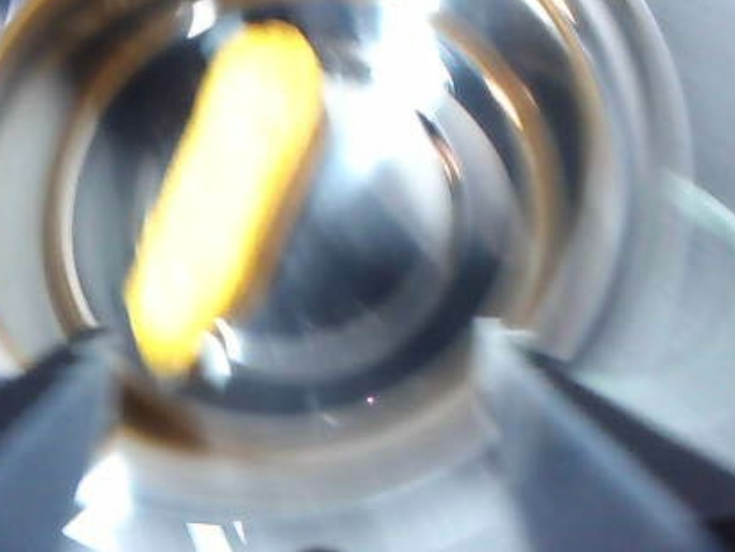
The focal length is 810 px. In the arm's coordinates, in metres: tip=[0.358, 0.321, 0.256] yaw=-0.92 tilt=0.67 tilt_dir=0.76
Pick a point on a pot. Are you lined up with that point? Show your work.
Pot: at (581, 34)
Where the gripper would land if lowered vertically: (347, 414)
Error right in the image: about 0.077 m
Error up in the image: about 0.117 m
Image right, in the arm's axes = (cos(yaw), sin(yaw)) = (cos(-0.92), sin(-0.92)) = (0.606, -0.796)
Image up, in the arm's axes = (-sin(yaw), cos(yaw)) = (0.796, 0.606)
Move = error right * image right + error up * image up = 0.077 * (0.606, -0.796) + 0.117 * (0.796, 0.606) = (0.140, 0.010) m
Goal = tip + move = (0.358, 0.321) + (0.140, 0.010) = (0.498, 0.331) m
Distance to move = sqrt(0.140^2 + 0.010^2) = 0.140 m
Lined up (within 0.02 m)? 0.140 >= 0.02, so no
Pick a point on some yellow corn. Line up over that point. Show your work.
Yellow corn: at (233, 194)
Where the gripper would land if lowered vertically: (347, 414)
Error right in the image: about -0.037 m
Error up in the image: about 0.070 m
Image right, in the arm's axes = (cos(yaw), sin(yaw)) = (cos(-0.92), sin(-0.92)) = (0.606, -0.796)
Image up, in the arm's axes = (-sin(yaw), cos(yaw)) = (0.796, 0.606)
Move = error right * image right + error up * image up = -0.037 * (0.606, -0.796) + 0.070 * (0.796, 0.606) = (0.033, 0.072) m
Goal = tip + move = (0.358, 0.321) + (0.033, 0.072) = (0.391, 0.393) m
Distance to move = sqrt(0.033^2 + 0.072^2) = 0.079 m
Lined up already (within 0.02 m)? 0.079 >= 0.02, so no
